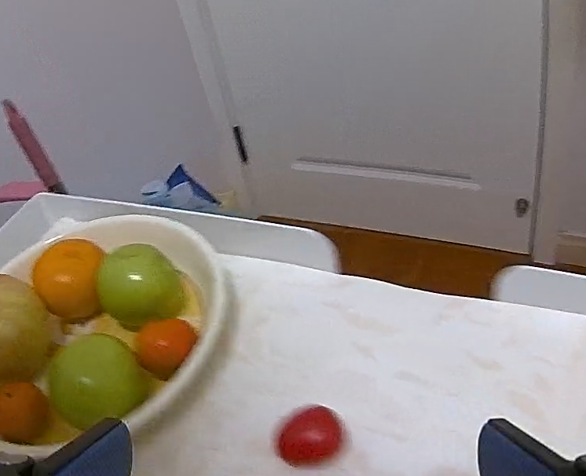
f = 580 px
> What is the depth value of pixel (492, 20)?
It's roughly 105.1 cm from the lens.
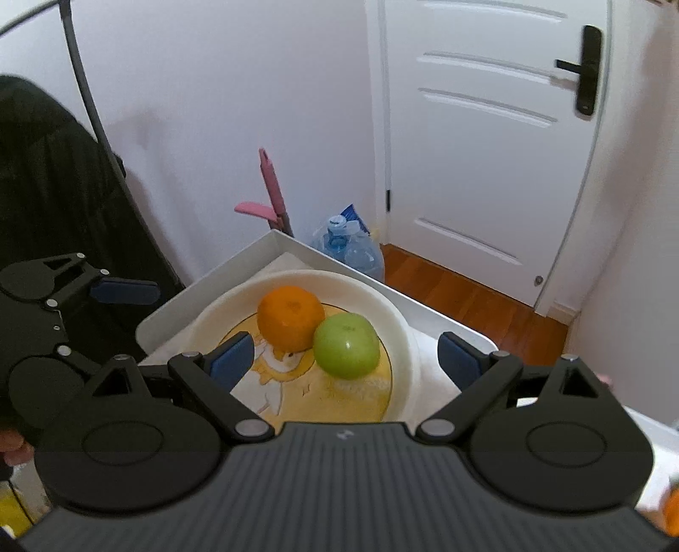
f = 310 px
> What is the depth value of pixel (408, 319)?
It's roughly 27.9 cm from the lens.
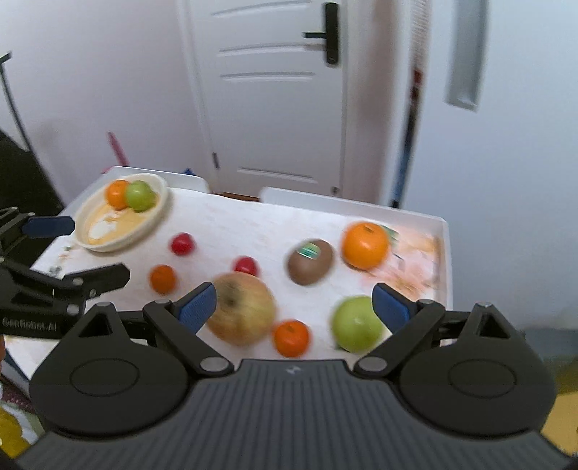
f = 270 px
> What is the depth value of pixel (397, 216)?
It's roughly 34.9 cm from the lens.
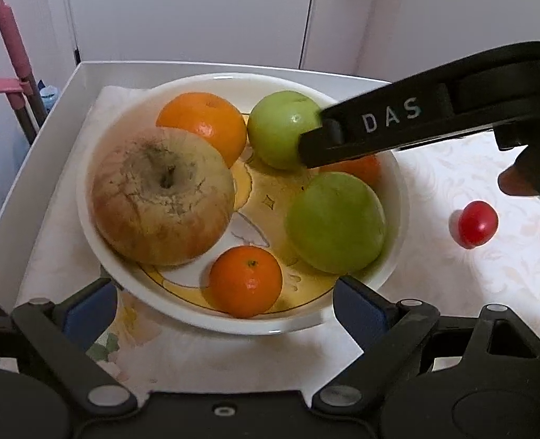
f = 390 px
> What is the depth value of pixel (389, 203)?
It's roughly 23.8 cm from the lens.
